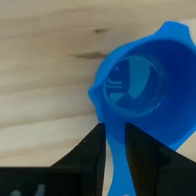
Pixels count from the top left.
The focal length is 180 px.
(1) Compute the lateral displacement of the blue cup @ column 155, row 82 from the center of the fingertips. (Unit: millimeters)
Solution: 43 to the right
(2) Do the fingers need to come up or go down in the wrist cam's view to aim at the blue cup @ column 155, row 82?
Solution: up
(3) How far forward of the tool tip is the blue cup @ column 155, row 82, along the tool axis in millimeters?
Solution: 63
